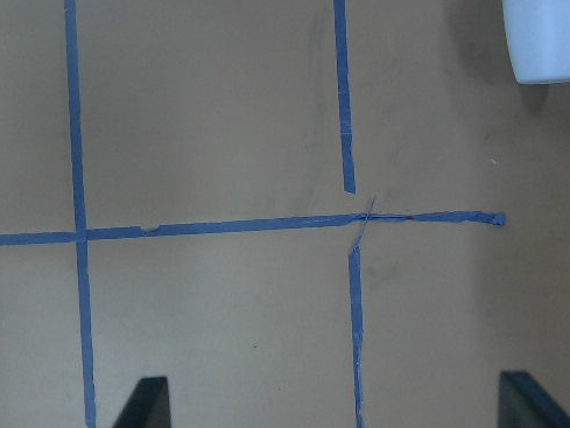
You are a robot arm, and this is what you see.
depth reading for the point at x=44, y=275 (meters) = 0.491
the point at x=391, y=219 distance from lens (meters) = 0.479
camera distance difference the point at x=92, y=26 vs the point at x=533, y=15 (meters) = 0.065
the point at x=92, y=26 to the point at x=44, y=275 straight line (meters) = 0.228
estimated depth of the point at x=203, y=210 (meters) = 0.484
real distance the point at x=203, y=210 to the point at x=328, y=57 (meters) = 0.175
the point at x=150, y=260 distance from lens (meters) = 0.487
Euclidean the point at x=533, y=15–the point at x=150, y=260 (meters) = 0.377
